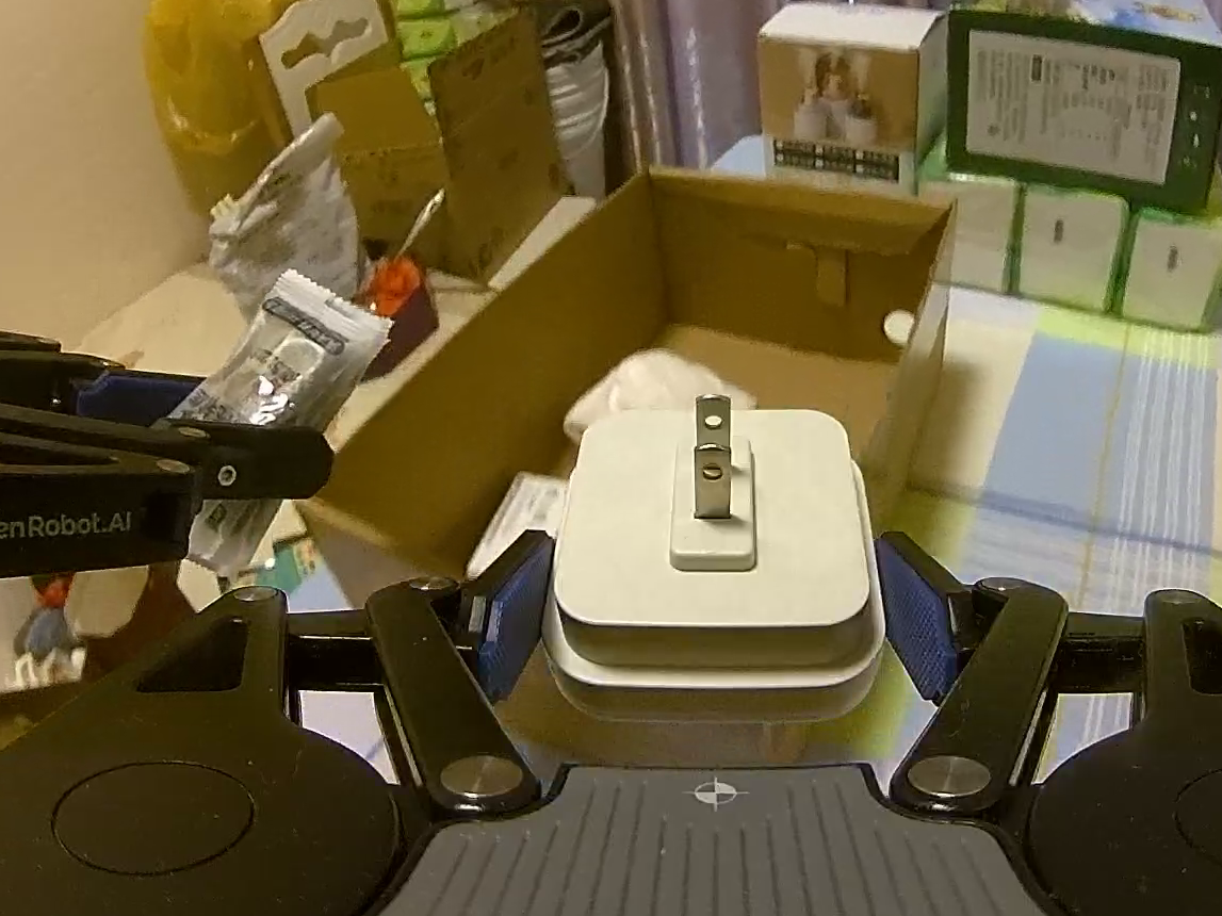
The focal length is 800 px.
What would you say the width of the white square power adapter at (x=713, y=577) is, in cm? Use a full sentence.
Edge to edge, the white square power adapter at (x=713, y=577) spans 5.0 cm.
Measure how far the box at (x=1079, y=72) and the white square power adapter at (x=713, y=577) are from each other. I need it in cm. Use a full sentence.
The distance of the box at (x=1079, y=72) from the white square power adapter at (x=713, y=577) is about 49.8 cm.
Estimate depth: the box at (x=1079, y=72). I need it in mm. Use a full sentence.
The distance from the camera to the box at (x=1079, y=72) is 483 mm.
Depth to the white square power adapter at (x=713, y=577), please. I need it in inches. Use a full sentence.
In this image, the depth of the white square power adapter at (x=713, y=577) is roughly 4.7 in.
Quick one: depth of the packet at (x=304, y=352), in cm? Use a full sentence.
The packet at (x=304, y=352) has a depth from the camera of 20.0 cm.
